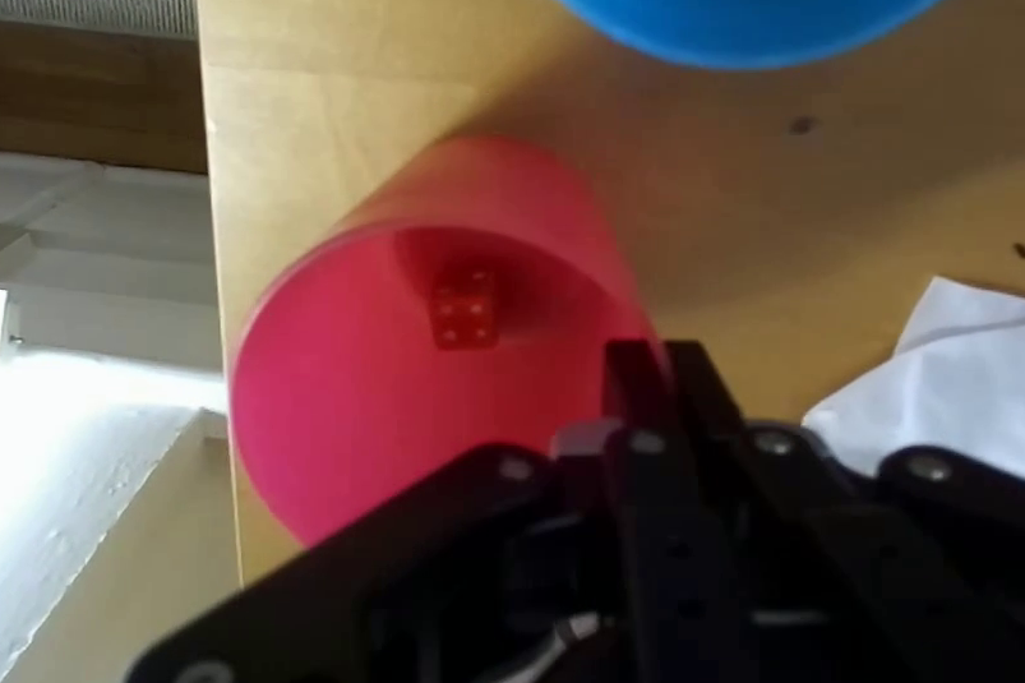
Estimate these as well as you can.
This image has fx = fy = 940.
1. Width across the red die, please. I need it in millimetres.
16 millimetres
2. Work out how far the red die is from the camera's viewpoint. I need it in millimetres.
230 millimetres
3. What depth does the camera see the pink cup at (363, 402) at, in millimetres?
210 millimetres
